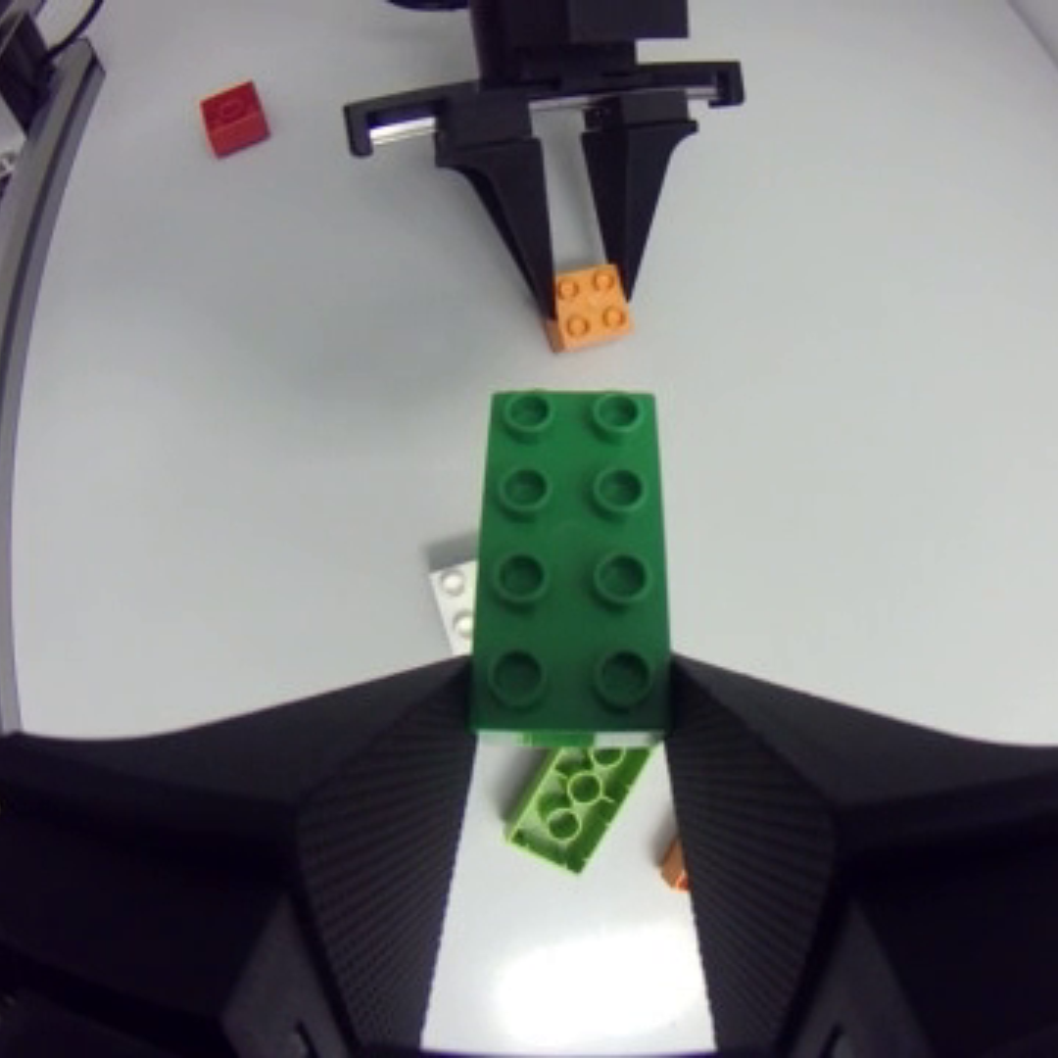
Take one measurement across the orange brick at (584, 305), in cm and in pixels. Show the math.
Real size ≈ 3.1 cm
Edges: (576, 270), (593, 342)
Apparent size = √((593 - 576)² + (342 - 270)²) = 74 px
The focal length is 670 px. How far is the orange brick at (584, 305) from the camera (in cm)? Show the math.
Distance = focal length × real size / apparent size = 670 × 3.1 / 74 = 28.1 cm
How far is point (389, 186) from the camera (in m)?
0.295
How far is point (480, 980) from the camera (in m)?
0.217
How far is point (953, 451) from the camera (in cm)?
31.0
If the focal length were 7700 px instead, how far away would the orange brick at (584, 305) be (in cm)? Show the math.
Distance = focal length × real size / apparent size = 7700 × 3.1 / 74 = 322.6 cm
